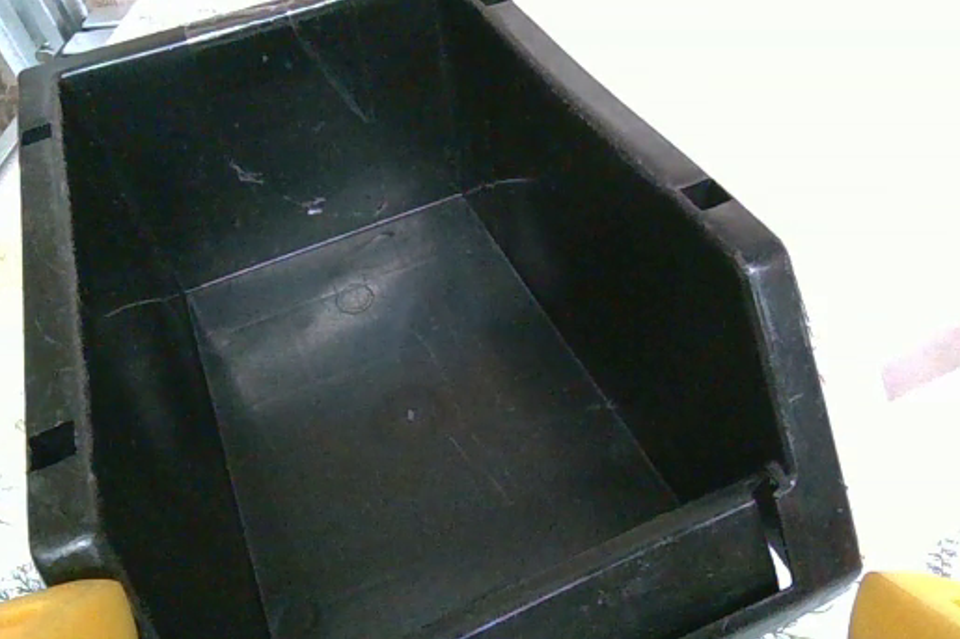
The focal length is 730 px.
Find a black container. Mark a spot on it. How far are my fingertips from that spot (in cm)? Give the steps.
Where the fingertips would meet: at (490, 609), depth ≈ 9.4 cm
Black container: at (425, 412), depth ≈ 19.9 cm
Ahead = object depth − fingertip depth = 19.9 − 9.4 = 10.5 cm
Right of the fingertips ≈ -1.6 cm
Down from the fingertips ≈ -1.6 cm
Straight-line distance = √(ahead² + right² + down²) = √(10.5² + (-1.6)² + (-1.6)²) = 10.7 cm
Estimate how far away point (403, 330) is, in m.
0.22
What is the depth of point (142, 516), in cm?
11.5
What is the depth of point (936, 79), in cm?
27.6
